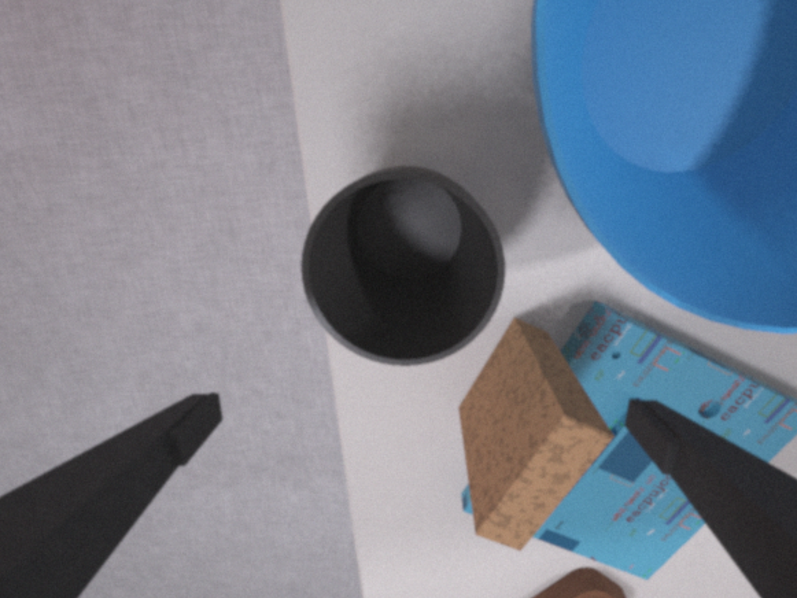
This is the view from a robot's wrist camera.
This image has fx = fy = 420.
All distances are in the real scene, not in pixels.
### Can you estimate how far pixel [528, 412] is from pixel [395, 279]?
8.4 centimeters

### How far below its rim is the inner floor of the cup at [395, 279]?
6.8 centimeters

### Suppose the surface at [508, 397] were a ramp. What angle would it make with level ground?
90 deg

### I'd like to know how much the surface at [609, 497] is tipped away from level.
0 deg

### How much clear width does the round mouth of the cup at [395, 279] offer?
5.7 centimeters

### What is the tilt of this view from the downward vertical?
21 deg

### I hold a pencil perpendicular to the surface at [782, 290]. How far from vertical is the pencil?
74 deg

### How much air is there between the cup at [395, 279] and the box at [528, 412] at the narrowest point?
3.7 centimeters

